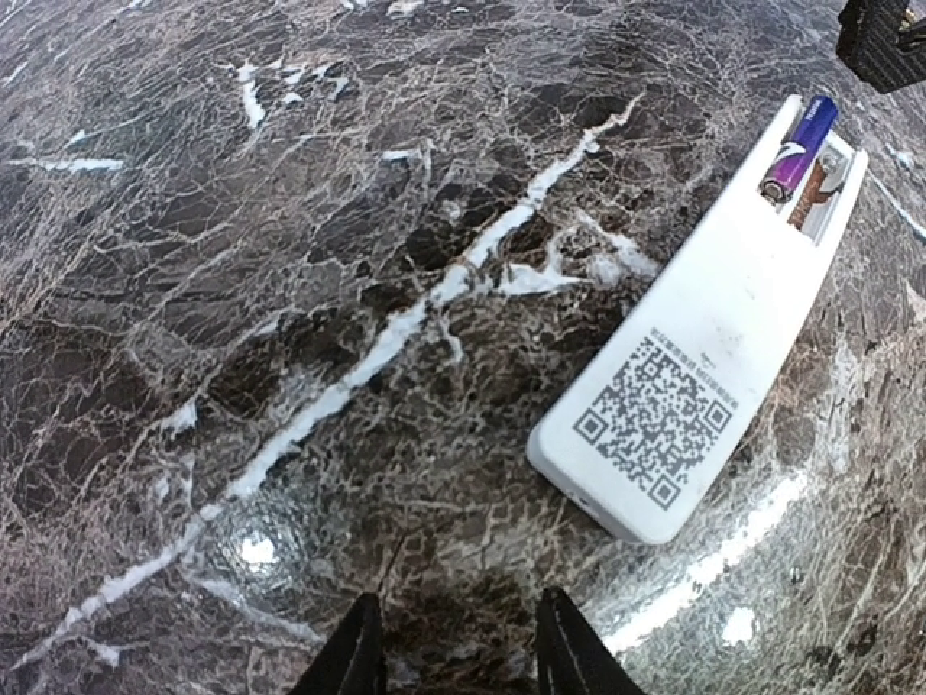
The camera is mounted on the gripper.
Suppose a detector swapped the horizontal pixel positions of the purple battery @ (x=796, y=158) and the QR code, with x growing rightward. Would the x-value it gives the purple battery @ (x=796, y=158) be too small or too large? too small
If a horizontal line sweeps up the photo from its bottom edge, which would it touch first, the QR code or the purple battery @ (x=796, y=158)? the QR code
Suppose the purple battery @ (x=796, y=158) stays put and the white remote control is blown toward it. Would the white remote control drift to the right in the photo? yes
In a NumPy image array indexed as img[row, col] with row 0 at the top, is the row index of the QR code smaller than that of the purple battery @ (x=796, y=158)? no
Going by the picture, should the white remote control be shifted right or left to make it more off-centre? right
